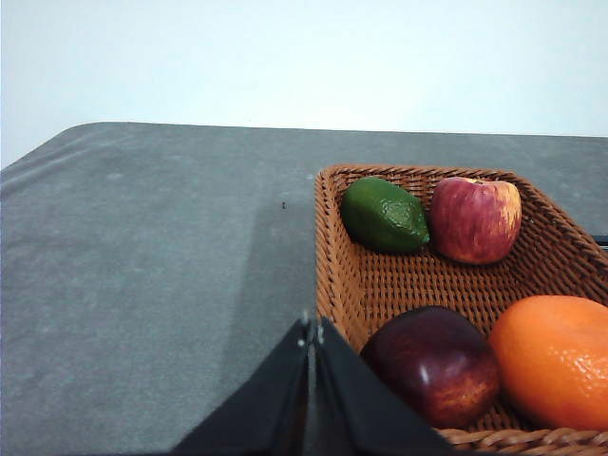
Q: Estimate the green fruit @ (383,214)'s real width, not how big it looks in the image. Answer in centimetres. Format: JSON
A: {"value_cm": 8.3}
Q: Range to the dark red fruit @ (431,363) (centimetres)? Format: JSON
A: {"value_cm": 19.9}
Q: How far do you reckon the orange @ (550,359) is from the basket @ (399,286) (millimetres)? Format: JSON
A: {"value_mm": 141}
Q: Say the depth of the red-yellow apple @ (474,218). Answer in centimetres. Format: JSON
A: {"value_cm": 33.1}
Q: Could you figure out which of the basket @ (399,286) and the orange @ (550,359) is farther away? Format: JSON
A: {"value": "basket"}
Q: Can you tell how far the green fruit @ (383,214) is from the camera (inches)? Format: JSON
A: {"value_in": 13.9}
